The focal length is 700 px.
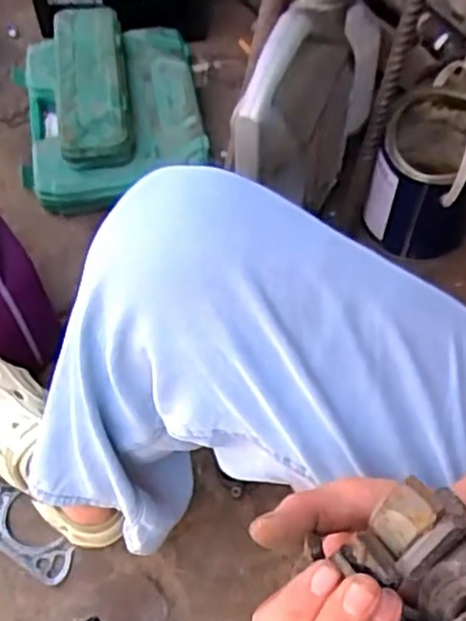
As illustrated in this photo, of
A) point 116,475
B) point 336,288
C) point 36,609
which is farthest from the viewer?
point 36,609

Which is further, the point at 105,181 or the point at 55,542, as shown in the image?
the point at 105,181

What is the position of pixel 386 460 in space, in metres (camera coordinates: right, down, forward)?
(0.083, 0.082, 0.368)

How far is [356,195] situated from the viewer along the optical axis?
0.956 metres

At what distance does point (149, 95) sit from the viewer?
1.069m

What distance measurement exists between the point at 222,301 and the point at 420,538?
16.3cm

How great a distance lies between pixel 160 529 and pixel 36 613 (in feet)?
0.661

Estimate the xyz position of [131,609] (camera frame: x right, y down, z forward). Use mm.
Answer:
(-111, 323, 713)

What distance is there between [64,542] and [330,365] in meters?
0.506

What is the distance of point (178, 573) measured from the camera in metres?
0.737

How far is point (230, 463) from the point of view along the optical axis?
45.0 cm

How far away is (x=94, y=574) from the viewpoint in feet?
2.405

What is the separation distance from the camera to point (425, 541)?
0.240 metres

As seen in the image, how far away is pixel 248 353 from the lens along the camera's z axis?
0.365 m

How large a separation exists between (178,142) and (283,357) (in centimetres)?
72.7

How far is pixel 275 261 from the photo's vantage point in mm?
363

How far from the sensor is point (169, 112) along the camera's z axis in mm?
1058

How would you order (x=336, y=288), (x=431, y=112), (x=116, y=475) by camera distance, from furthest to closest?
(x=431, y=112), (x=116, y=475), (x=336, y=288)

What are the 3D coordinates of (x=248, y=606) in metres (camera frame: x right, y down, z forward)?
(0.017, 0.323, 0.716)

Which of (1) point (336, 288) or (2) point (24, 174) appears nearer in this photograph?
(1) point (336, 288)

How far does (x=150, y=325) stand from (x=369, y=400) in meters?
0.123

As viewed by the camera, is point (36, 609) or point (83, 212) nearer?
point (36, 609)

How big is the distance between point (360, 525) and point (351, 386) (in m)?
0.096
